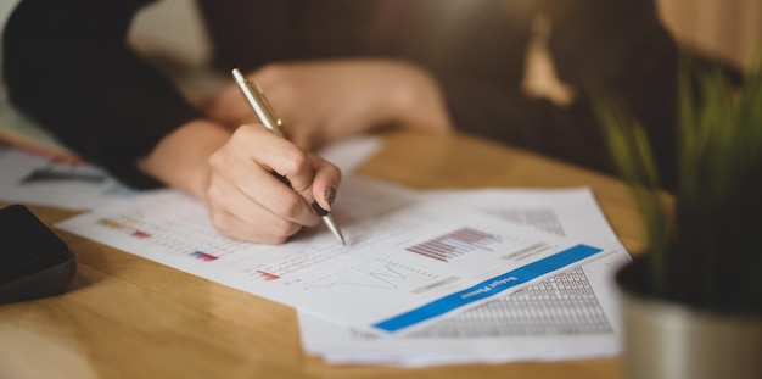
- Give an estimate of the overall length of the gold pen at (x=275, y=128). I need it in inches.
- 5.1 in.
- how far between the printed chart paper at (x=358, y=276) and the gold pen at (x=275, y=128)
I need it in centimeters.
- My estimate is 11.7 cm.
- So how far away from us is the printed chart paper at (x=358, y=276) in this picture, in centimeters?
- I'd say 73.4 cm.
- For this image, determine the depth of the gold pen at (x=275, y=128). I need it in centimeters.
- The depth is 78.6 cm.
